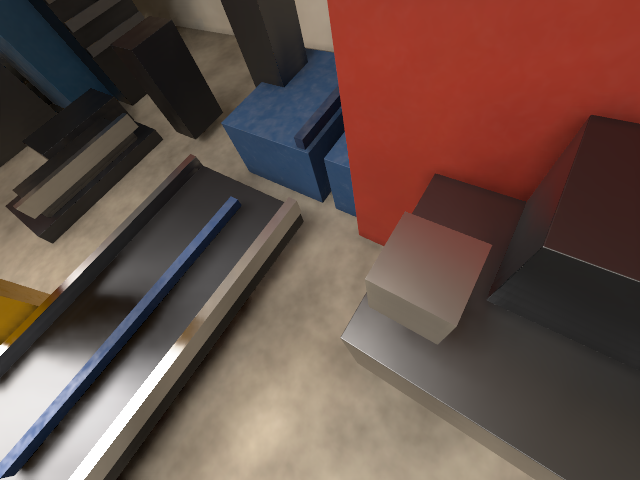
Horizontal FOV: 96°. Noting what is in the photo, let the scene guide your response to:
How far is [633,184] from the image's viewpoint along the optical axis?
0.363 m

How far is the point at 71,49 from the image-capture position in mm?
1870

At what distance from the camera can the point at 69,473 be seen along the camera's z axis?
84.7 centimetres

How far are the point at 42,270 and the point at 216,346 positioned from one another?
1124mm

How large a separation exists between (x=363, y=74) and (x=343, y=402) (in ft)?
3.104

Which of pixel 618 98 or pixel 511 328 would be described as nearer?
pixel 618 98

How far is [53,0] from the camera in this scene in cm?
155.3

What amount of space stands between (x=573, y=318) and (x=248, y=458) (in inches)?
38.43

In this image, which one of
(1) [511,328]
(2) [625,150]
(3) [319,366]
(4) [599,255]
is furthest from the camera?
(3) [319,366]

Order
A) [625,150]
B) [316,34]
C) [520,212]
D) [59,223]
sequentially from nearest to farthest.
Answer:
1. [625,150]
2. [520,212]
3. [59,223]
4. [316,34]

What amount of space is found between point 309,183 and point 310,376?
0.775 metres

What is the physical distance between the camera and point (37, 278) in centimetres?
145.8

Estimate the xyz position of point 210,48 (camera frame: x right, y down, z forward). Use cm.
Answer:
(-88.2, -154.3, 230.2)

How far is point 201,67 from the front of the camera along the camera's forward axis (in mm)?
2182

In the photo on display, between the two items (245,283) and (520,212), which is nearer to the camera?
(520,212)

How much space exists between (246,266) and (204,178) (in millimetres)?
589

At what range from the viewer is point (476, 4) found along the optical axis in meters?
0.397

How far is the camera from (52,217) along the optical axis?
1.542 m

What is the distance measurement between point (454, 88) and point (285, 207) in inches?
28.14

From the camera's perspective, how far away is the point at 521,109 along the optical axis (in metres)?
0.473

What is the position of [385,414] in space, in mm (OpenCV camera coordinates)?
(208, 554, 907)

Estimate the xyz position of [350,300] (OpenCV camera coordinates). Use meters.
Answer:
(0.118, 0.234, 1.103)
